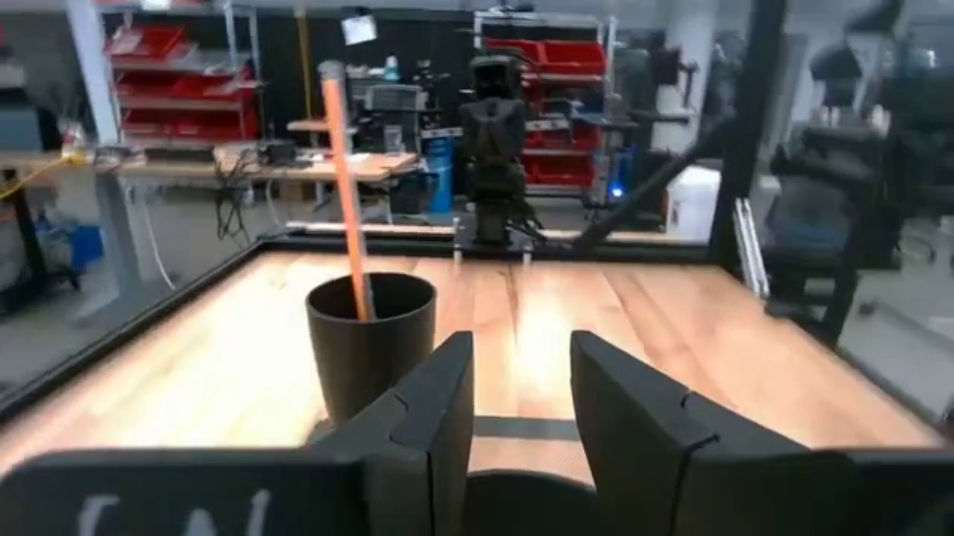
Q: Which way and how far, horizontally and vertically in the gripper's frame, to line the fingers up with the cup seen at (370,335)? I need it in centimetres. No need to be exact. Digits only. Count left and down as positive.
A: [7, 6]
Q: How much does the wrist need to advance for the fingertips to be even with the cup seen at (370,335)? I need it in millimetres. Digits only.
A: 134
